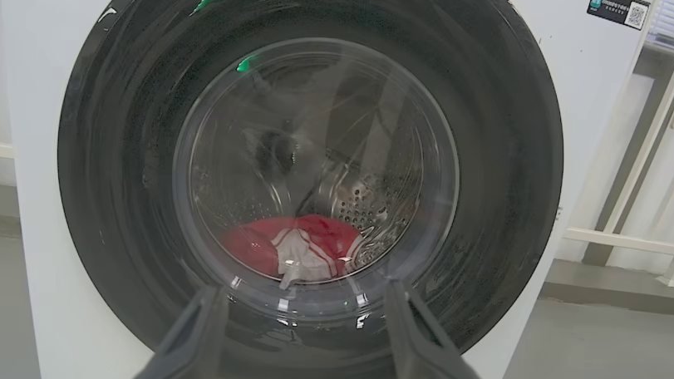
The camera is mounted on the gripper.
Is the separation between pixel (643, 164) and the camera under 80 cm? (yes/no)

no

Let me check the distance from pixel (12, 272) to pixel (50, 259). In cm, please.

70.4 cm

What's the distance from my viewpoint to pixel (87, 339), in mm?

413 mm

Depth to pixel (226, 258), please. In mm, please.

459 mm

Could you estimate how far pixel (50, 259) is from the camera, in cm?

38.5 cm

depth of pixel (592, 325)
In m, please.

1.168 m

